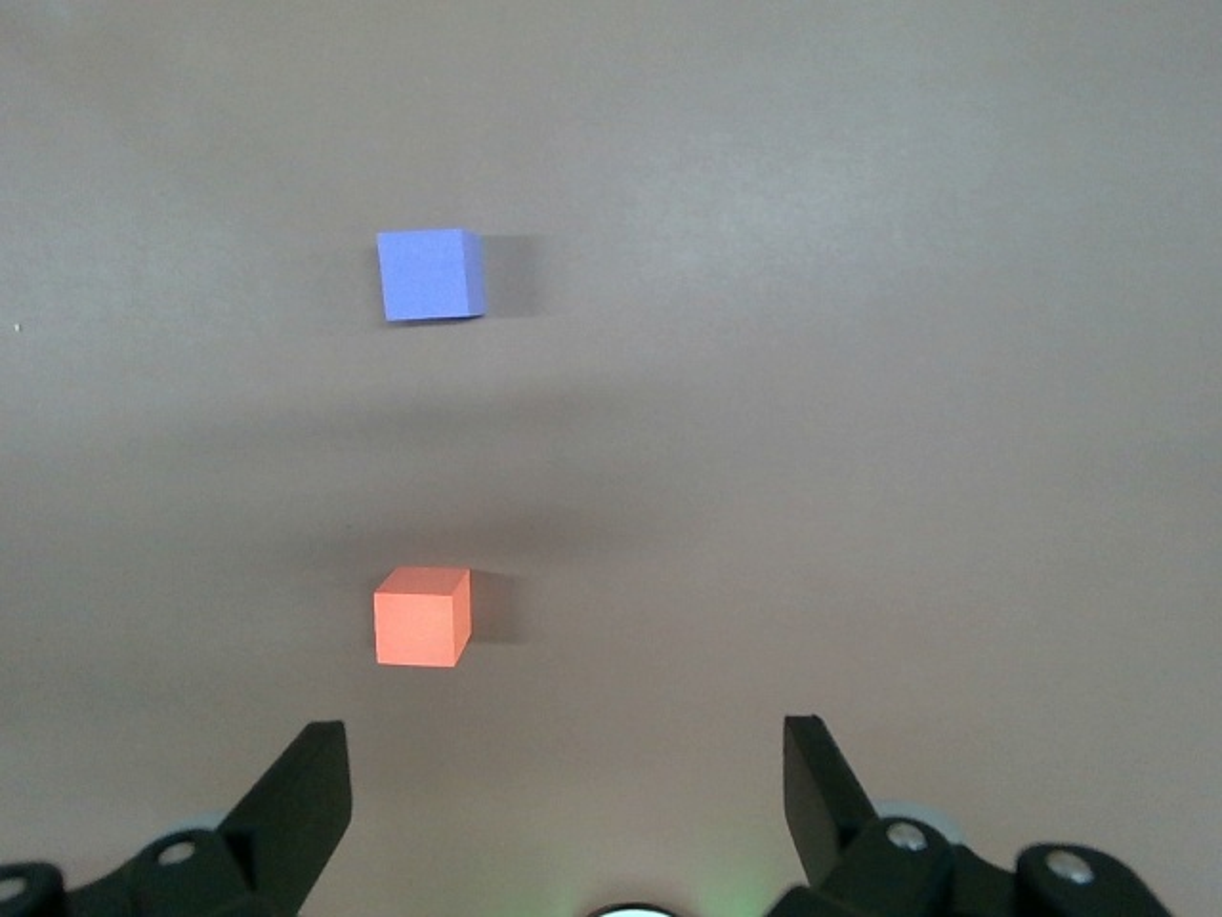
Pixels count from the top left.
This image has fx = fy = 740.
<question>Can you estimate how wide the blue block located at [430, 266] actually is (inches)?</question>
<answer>Probably around 2.8 in.</answer>
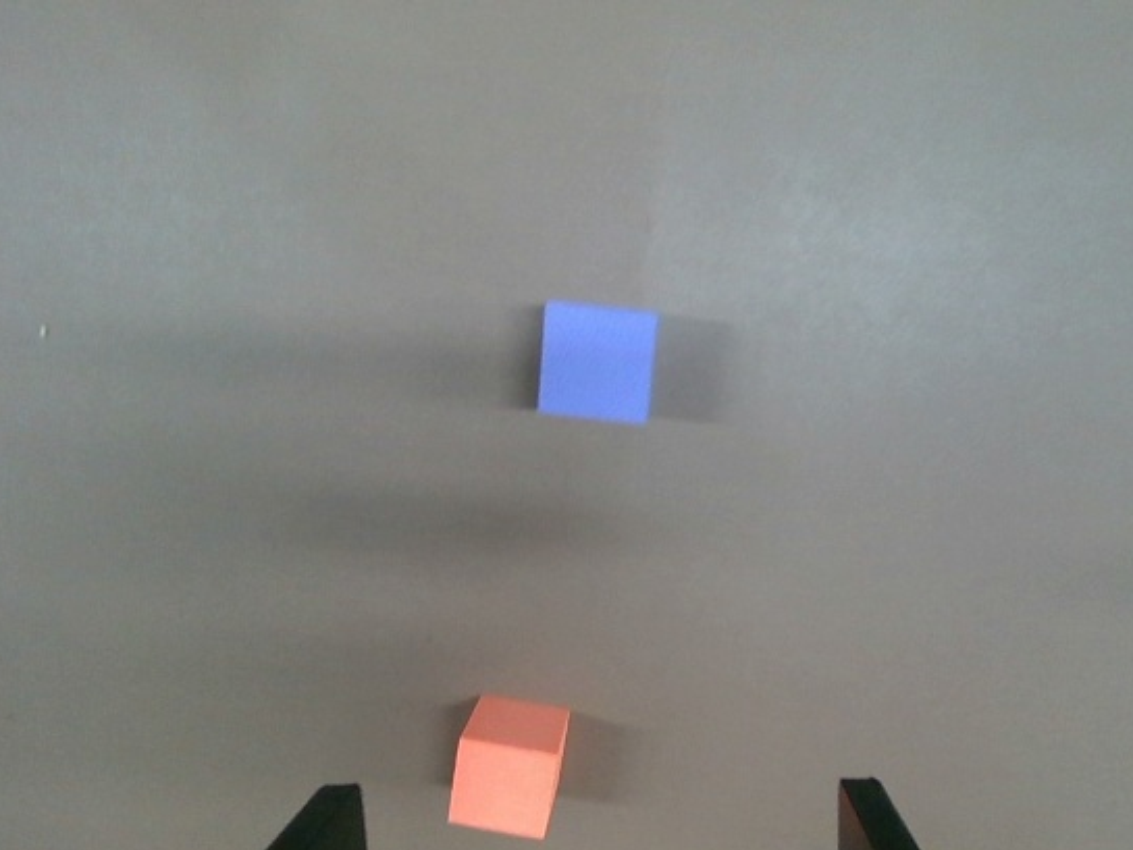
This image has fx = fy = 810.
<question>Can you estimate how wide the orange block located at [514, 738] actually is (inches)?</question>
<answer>Probably around 2.5 in.</answer>
